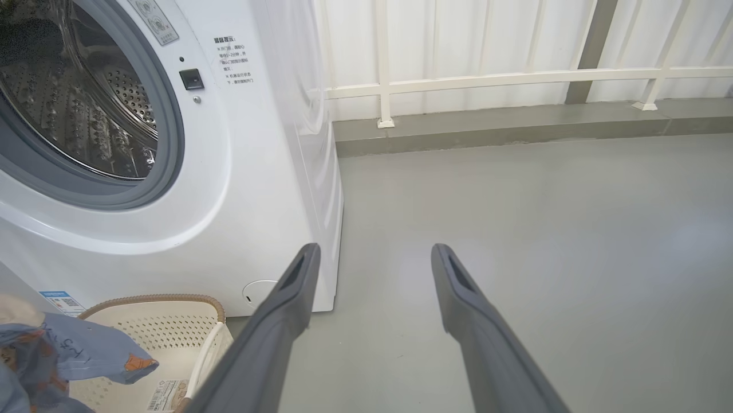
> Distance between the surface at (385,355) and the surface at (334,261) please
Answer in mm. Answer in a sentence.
The distance separating the surface at (385,355) and the surface at (334,261) is roughly 201 millimetres.
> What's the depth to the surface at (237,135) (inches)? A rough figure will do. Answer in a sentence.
The distance between the lens and the surface at (237,135) is 13 inches.
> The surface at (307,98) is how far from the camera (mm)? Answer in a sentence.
The camera is separated from the surface at (307,98) by 446 millimetres.
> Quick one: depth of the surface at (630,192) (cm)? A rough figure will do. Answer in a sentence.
Along the camera's viewing axis, the surface at (630,192) is 77 centimetres out.
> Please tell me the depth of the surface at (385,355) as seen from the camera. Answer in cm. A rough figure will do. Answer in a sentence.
Seen from the camera, the surface at (385,355) lies at a depth of 48 centimetres.
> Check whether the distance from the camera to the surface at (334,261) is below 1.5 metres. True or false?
true
